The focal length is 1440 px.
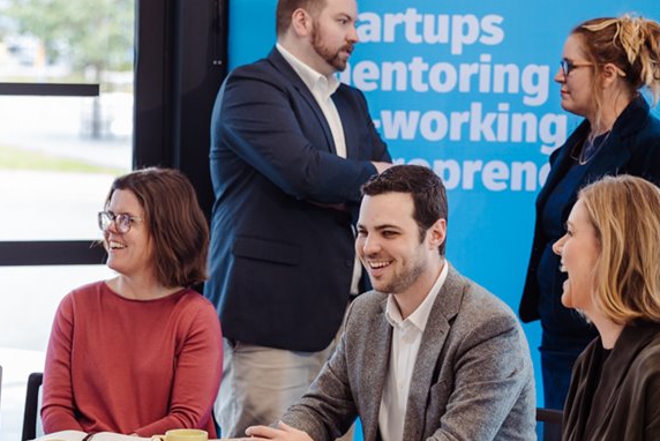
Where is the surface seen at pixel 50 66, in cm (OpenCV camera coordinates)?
(-87, -48, 446)

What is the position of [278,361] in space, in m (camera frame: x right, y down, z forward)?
(-0.15, 0.41, 4.20)

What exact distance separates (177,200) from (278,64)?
27.9 inches

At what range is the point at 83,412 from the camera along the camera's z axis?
3492 millimetres

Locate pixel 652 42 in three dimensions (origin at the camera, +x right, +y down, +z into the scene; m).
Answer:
(0.86, -0.47, 3.92)

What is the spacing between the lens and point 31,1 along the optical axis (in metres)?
4.42

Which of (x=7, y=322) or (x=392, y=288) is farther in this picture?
(x=7, y=322)

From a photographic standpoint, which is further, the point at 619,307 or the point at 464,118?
the point at 464,118

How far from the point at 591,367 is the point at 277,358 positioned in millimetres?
1580

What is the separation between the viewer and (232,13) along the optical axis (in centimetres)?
444

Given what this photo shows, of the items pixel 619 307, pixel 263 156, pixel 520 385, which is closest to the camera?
pixel 619 307

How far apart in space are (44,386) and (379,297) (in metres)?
0.87

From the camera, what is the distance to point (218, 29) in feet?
14.8

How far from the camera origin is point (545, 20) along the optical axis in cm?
460

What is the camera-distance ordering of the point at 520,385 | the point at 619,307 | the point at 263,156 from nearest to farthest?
the point at 619,307 → the point at 520,385 → the point at 263,156

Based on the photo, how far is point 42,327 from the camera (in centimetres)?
447

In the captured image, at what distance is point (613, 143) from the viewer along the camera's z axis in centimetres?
380

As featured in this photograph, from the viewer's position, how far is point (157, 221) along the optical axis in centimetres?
364

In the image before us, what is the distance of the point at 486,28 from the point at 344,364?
5.28 feet

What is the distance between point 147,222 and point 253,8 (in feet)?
3.43

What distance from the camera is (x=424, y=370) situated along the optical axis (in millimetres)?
3114

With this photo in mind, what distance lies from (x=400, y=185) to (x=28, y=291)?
5.39ft
